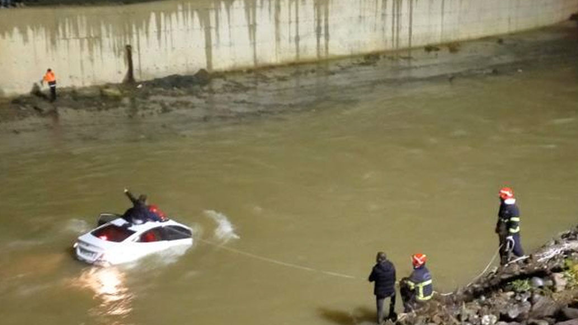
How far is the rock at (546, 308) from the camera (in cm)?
892.2
